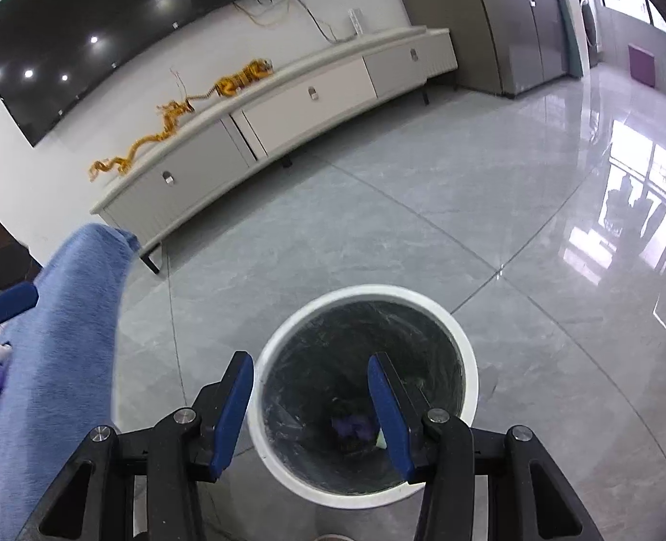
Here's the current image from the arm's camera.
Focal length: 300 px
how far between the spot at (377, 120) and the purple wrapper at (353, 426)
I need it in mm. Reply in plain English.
In the real scene, the spot at (377, 120) and the purple wrapper at (353, 426) are separated by 1328 mm, point to point.

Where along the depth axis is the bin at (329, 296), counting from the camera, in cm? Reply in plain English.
In this image, the depth of the bin at (329, 296) is roughly 36.5 cm.

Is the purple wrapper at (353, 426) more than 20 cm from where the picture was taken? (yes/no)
Yes

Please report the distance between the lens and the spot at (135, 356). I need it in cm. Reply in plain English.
The range from the camera to the spot at (135, 356) is 82.0 cm.

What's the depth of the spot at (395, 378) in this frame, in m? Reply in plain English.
The spot at (395, 378) is at a depth of 0.099 m.

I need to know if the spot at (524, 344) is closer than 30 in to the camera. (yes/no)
Yes

